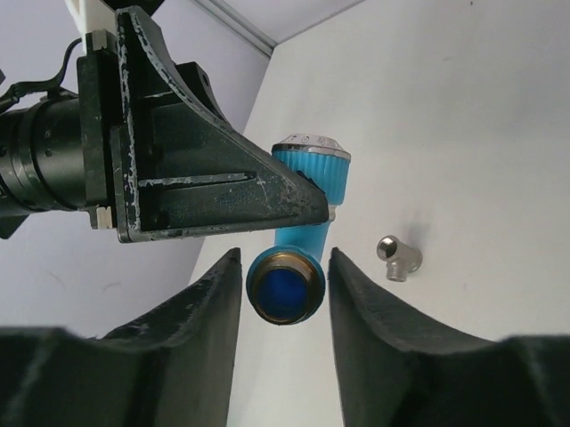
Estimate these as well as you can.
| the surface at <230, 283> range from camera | 10.9 cm. |
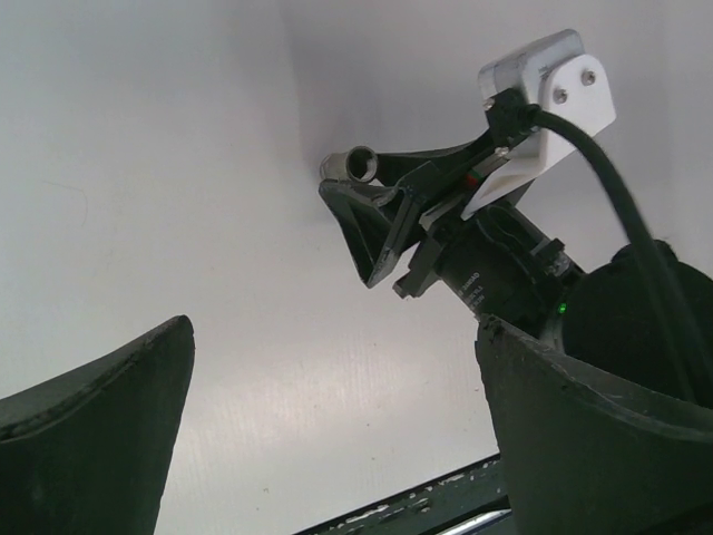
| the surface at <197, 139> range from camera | 31.4 cm. |
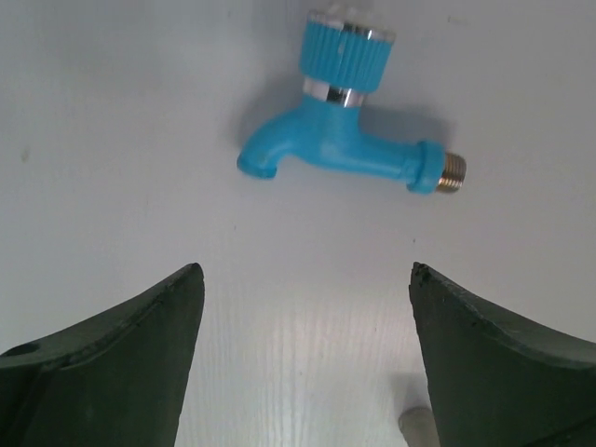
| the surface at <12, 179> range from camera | 20.9 cm. |
